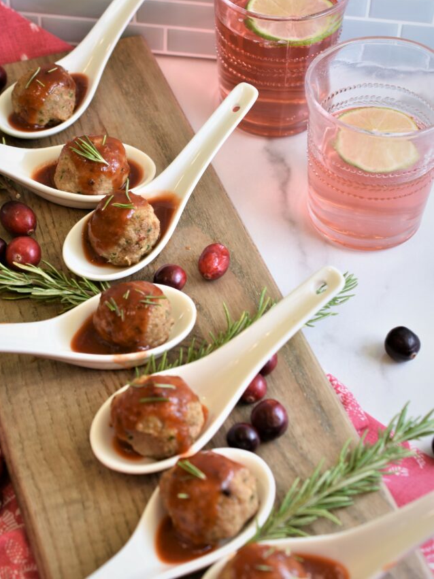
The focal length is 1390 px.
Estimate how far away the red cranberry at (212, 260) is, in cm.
70.9
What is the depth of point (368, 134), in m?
0.72
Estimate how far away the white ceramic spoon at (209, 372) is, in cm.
65.9
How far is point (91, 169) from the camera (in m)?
0.74
